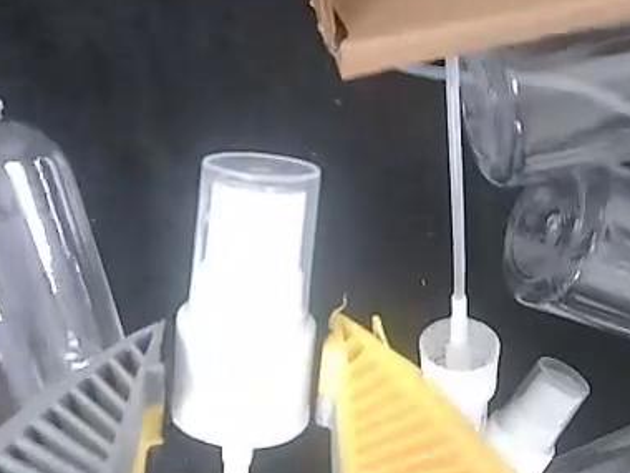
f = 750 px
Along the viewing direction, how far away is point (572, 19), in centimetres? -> Roughly 16 centimetres.
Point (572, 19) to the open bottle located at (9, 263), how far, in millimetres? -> Roughly 134 millimetres.
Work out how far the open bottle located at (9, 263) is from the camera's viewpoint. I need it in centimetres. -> Roughly 17 centimetres.
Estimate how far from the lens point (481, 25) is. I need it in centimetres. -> Roughly 16 centimetres.
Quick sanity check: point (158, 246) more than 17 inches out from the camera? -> No.
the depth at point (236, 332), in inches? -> Roughly 5 inches.
